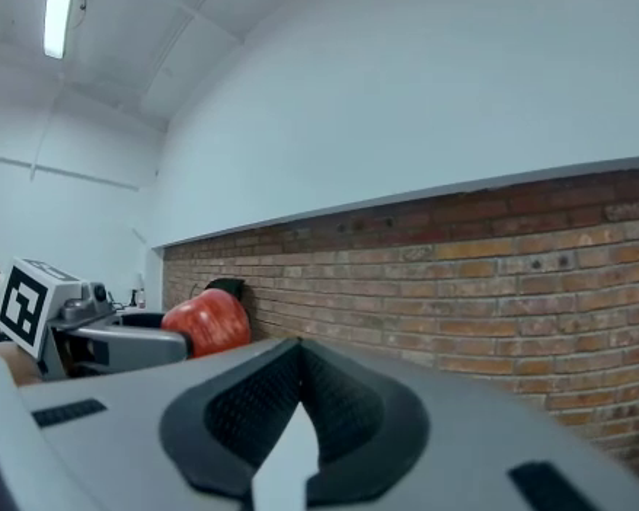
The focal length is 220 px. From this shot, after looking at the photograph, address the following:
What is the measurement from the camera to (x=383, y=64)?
60.9 cm

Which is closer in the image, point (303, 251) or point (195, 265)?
point (303, 251)

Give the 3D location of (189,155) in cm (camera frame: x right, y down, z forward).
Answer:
(-105.7, -80.6, 152.1)

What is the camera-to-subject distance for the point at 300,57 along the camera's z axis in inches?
33.63

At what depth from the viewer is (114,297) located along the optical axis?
1.792 meters

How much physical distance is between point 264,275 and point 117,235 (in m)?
2.038

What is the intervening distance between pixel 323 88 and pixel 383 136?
15.37 inches

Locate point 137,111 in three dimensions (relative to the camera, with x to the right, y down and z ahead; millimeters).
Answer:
(-2229, -1721, 1872)

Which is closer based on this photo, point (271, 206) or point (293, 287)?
point (271, 206)

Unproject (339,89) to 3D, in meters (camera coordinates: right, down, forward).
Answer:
(0.084, -0.637, 0.714)

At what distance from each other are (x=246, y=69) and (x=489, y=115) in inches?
58.45

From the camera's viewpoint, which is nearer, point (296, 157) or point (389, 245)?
point (389, 245)

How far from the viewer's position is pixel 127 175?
1.889 metres

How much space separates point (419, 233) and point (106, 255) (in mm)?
2758

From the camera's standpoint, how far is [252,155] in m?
0.997

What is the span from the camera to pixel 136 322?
0.196 metres

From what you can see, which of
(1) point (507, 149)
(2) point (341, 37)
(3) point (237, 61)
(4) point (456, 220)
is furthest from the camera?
(3) point (237, 61)

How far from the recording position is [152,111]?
1.923 meters

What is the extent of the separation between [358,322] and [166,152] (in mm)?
2634

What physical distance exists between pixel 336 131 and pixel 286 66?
0.628 meters

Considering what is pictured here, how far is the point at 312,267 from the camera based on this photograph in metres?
0.930

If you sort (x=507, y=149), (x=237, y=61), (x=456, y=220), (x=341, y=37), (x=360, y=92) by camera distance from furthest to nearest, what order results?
(x=237, y=61), (x=341, y=37), (x=360, y=92), (x=456, y=220), (x=507, y=149)

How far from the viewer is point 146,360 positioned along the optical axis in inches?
5.21
